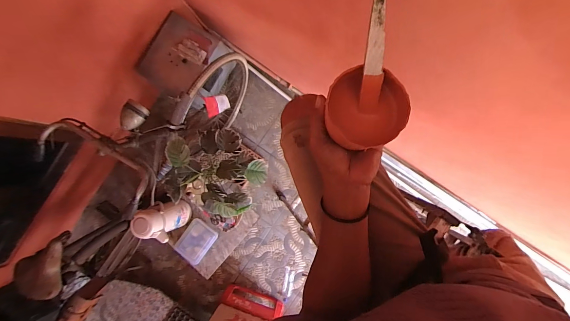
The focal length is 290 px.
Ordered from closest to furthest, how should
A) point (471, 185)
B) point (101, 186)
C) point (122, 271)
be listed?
point (471, 185), point (122, 271), point (101, 186)

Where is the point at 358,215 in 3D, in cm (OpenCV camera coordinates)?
(10.6, 8.0, 41.9)

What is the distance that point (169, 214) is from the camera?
1503 mm

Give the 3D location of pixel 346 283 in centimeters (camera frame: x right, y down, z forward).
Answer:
(9.2, 18.3, 43.5)

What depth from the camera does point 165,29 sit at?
5.546ft

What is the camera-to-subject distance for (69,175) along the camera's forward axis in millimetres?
1845

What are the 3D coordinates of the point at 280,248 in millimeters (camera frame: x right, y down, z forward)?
(-29, 608, 2016)

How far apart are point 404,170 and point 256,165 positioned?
3.788 ft

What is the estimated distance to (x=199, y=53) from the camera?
1.662m

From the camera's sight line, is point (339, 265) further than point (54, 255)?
No

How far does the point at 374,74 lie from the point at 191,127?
152.5 cm

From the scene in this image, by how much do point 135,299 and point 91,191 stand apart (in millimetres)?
845

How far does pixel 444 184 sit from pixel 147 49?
1.977m

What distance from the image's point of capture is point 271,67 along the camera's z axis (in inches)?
76.80

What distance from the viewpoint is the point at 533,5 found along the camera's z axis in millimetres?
436

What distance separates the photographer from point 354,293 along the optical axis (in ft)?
1.425

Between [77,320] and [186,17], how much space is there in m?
1.714

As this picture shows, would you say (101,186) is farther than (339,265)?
Yes

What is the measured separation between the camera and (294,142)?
1.578ft

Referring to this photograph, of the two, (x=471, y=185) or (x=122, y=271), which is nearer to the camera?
(x=471, y=185)

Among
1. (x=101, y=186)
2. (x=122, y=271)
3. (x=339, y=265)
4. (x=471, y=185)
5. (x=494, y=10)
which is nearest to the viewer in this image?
(x=339, y=265)

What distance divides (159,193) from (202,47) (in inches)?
34.59

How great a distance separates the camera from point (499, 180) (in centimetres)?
135.4
